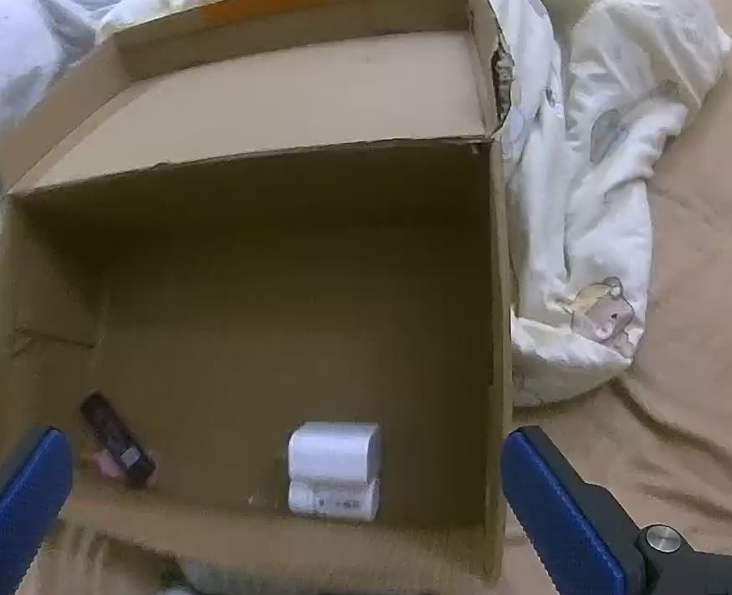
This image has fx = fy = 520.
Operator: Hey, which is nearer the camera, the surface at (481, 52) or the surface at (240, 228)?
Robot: the surface at (481, 52)
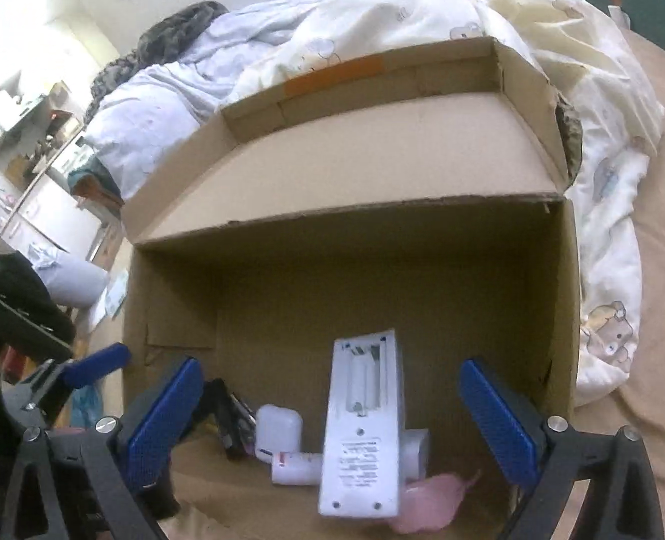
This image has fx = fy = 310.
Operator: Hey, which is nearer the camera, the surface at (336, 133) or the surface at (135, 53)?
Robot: the surface at (336, 133)
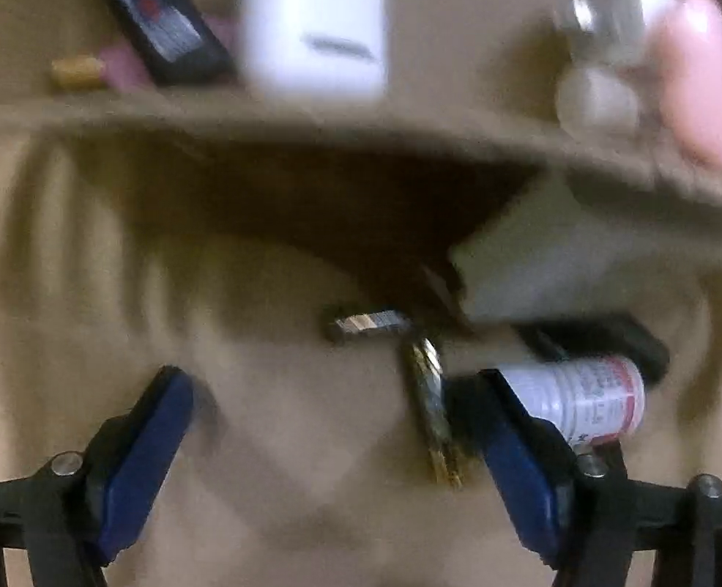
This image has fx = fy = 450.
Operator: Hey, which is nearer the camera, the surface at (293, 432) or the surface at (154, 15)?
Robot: the surface at (154, 15)
